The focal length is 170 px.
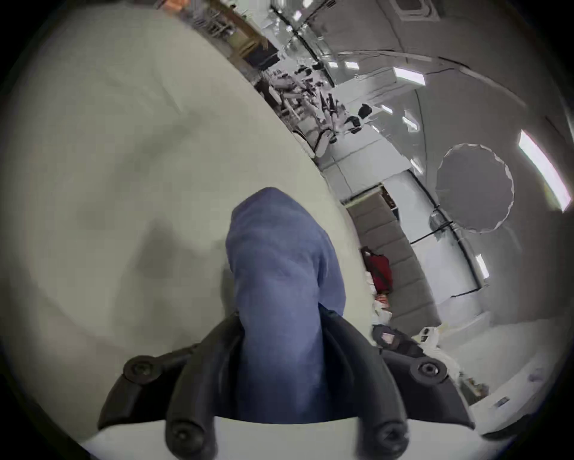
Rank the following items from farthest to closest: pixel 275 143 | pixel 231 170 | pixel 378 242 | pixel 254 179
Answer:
pixel 378 242 > pixel 275 143 > pixel 254 179 > pixel 231 170

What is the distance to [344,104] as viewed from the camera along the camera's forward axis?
444.6 cm

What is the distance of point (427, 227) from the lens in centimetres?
529.9

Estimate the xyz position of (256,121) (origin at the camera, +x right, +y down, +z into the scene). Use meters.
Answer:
(-0.087, -0.311, 0.416)

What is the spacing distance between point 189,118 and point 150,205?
0.499 ft

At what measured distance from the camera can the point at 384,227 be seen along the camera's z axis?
1.127 m

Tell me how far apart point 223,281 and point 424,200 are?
8.174 meters

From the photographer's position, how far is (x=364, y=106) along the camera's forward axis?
6.516 ft

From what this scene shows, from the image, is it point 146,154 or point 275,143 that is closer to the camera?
point 146,154

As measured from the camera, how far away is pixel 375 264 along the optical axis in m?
0.931

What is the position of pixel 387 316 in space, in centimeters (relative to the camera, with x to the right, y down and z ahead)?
(59.6, 50.9, 81.1)

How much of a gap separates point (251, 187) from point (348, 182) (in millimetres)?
3141

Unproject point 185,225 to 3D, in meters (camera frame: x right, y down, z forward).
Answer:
(-0.084, -0.004, 0.124)

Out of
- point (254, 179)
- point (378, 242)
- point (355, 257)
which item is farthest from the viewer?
point (378, 242)

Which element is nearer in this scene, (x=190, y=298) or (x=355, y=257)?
(x=190, y=298)

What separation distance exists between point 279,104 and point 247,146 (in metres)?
3.578

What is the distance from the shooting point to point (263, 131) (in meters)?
0.418

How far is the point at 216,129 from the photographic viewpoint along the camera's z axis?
0.220 meters

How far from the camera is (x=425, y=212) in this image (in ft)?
18.041

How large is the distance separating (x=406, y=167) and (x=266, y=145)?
3.079 m

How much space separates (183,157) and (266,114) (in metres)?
0.569

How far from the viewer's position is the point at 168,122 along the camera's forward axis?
13.7 centimetres
